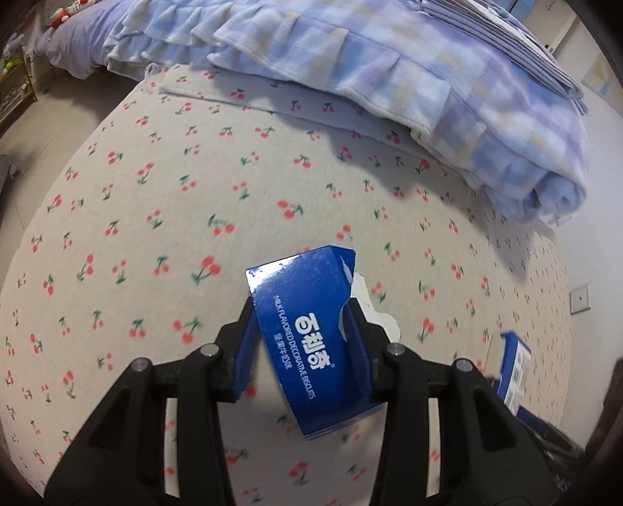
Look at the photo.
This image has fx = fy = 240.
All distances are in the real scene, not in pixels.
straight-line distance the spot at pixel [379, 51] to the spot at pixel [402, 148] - 0.10 m
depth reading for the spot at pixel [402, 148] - 0.20 m
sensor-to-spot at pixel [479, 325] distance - 0.16 m
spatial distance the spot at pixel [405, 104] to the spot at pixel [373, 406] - 0.19 m
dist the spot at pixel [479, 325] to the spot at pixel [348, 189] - 0.17 m
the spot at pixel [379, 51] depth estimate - 0.13 m
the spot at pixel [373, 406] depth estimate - 0.09 m
